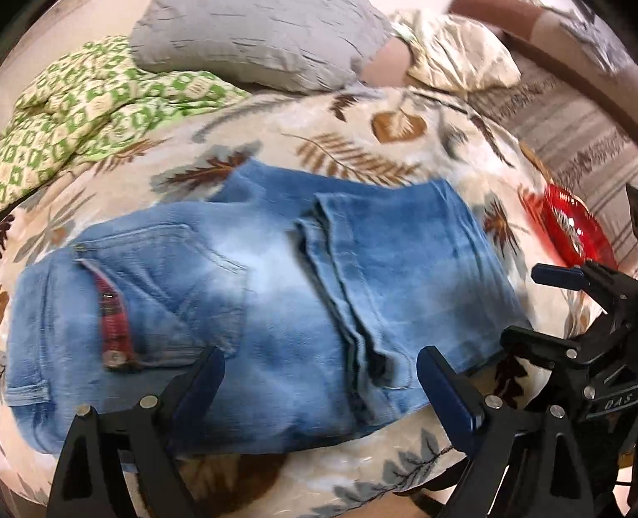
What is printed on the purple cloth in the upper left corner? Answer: The cloth in the upper left isn't purple; it is green and pale cream with a repeating printed pattern.
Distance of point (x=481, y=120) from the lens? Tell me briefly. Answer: 490 millimeters, roughly.
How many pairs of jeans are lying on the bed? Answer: One pair
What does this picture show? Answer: Black robotic grippers reach toward folded blue jeans on a leaf-patterned cover, with a grey pillow, a green patterned cloth and a shiny red object around them.
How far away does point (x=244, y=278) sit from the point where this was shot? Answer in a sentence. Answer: Its depth is about 172 millimeters.
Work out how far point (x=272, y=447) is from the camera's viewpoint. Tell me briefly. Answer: Maybe 103 millimeters.
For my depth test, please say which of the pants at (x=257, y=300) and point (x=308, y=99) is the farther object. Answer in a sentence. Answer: Point (x=308, y=99) sits farther back.
